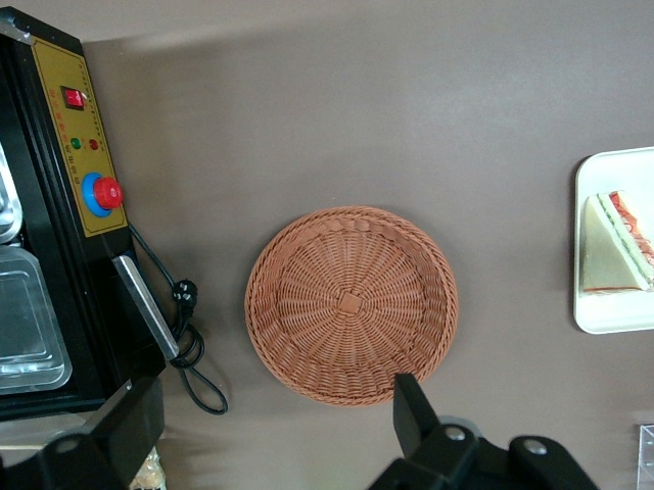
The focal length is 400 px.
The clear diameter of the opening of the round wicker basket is 27.5 cm.
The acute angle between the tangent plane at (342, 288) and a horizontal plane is 5 degrees.
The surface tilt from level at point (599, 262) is 88 degrees.
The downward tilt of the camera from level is 78 degrees.
